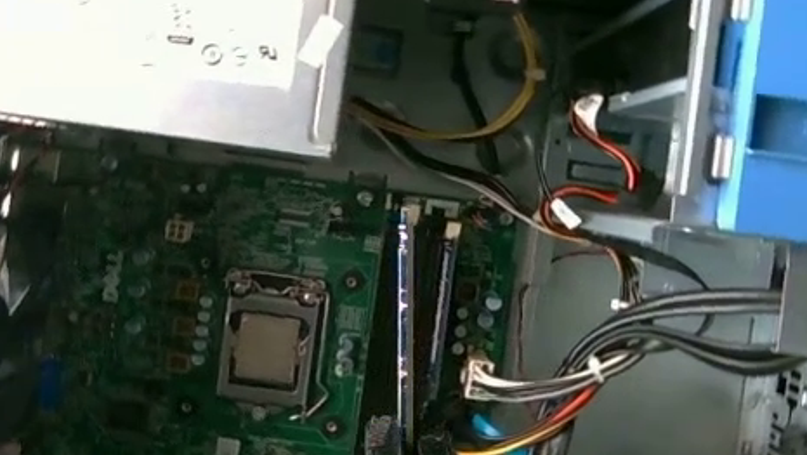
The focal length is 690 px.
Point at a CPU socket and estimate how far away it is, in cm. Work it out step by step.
Pixel: (273, 309)
Endpoints: (264, 402), (279, 275)
Span in the image = √((279 − 264)² + (402 − 275)²) = 128 px
Real span ≈ 6.4 cm
Depth = focal length × real span / span in the image = 690 × 6.4 / 128 = 34.5 cm
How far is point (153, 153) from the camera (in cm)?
35.9
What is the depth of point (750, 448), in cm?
36.9
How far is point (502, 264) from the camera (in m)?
0.35
